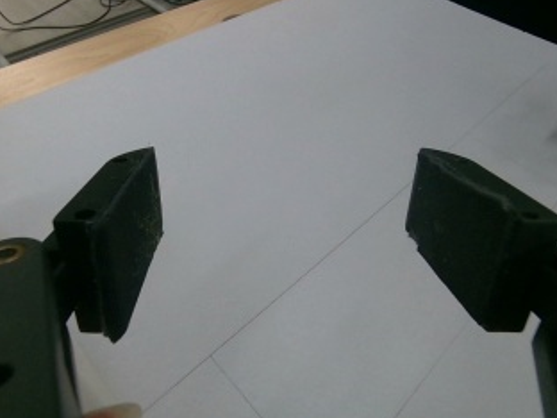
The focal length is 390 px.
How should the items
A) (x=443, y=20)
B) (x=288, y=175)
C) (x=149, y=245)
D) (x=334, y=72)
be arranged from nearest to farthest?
1. (x=149, y=245)
2. (x=288, y=175)
3. (x=334, y=72)
4. (x=443, y=20)

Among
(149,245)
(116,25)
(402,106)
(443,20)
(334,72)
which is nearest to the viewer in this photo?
(149,245)

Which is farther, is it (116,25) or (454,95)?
(116,25)

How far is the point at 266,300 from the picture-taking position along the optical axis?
0.244m

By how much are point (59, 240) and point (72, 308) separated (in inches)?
0.60

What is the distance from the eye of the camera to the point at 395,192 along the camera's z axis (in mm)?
314

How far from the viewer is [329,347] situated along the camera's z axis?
230 millimetres

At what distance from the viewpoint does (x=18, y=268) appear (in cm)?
6.7

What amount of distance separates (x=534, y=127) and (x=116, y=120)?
39.8 centimetres

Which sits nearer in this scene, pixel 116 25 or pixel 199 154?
pixel 199 154

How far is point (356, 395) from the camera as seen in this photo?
8.44 inches

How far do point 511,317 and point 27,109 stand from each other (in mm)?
392

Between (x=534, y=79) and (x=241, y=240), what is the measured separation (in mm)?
394

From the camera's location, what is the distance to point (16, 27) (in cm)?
167.6

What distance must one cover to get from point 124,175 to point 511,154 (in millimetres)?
367

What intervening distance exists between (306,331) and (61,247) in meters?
0.183

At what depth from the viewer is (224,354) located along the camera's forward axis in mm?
221

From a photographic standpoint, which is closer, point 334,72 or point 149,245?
point 149,245

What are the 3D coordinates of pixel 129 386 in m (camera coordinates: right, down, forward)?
(-0.081, 0.096, 0.204)

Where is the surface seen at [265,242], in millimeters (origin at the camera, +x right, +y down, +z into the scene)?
(-10, 23, 272)

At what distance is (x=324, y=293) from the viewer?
25.2 centimetres

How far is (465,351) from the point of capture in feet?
0.779

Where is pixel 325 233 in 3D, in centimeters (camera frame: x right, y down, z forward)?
(3.4, 1.7, 28.2)
